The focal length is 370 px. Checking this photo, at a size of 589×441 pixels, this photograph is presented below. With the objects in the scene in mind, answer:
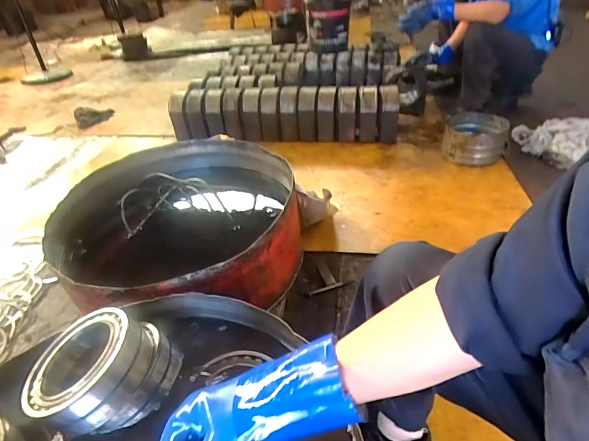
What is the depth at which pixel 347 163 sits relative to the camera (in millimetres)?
1568

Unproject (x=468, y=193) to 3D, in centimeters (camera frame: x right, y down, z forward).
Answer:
(60.6, -9.5, 129.9)

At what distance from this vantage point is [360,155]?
1608 mm

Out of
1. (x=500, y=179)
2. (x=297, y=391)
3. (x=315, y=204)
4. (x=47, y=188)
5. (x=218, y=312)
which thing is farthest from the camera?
(x=47, y=188)

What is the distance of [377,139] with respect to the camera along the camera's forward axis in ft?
5.835

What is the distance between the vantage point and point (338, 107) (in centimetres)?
174.9

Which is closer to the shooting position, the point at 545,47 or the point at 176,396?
the point at 176,396

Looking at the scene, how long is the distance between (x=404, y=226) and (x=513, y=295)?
979 mm

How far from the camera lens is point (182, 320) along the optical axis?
656mm

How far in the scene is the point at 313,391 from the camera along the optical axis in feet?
1.125

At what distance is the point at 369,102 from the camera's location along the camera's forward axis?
165.4cm

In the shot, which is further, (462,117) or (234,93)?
(234,93)

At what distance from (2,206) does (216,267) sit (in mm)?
1629

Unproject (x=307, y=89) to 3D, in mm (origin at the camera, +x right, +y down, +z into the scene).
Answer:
(60, -622, 1772)

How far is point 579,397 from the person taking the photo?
0.240 meters

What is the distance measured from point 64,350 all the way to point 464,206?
1.182 meters

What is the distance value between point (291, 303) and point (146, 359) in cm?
52.3

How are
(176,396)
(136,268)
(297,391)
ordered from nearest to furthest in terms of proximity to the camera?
(297,391)
(176,396)
(136,268)

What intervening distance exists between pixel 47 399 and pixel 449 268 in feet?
1.716

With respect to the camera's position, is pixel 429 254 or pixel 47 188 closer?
pixel 429 254

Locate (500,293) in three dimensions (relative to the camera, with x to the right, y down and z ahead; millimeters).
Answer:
(157, 56, 284)

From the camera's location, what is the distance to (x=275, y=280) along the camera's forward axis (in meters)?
0.808

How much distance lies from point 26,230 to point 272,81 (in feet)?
5.034
